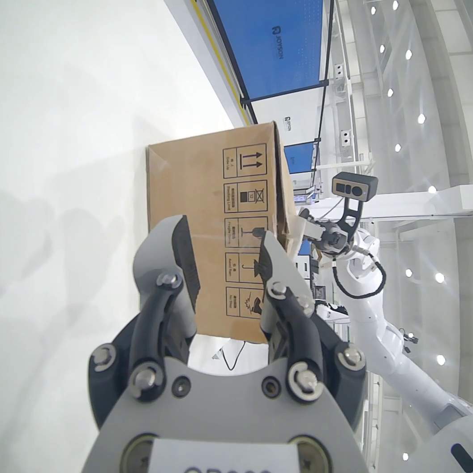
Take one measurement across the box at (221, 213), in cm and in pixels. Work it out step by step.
True span ≈ 23.2 cm
Edges: (206, 134), (246, 340)
Apparent span = √((246 - 206)² + (340 - 134)²) = 210 px
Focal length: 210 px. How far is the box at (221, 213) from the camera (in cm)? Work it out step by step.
Distance from the camera = focal length × true span / apparent span = 210 × 23.2 / 210 = 23.2 cm
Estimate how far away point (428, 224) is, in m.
5.579
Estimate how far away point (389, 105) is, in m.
5.912
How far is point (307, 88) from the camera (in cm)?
266.9
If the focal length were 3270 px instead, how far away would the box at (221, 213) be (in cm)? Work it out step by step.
Distance from the camera = focal length × true span / apparent span = 3270 × 23.2 / 210 = 361.3 cm
